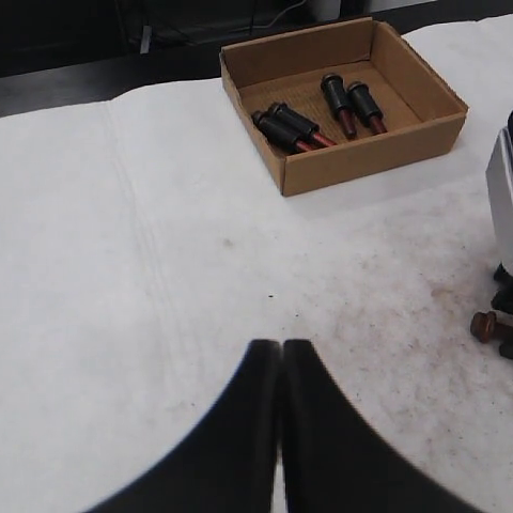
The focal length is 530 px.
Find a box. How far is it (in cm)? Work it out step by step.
Pixel: (375, 160)
Opposite edges: (243, 125), (436, 73)
Size in pixels = √((436 − 243)² + (125 − 73)²) = 200 px
True size ≈ 16.8 cm
Depth = focal length × true size / size in pixels = 530 × 16.8 / 200 = 44.5 cm
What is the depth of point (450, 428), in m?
0.29
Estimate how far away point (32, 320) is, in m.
0.33
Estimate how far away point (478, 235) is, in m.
0.38
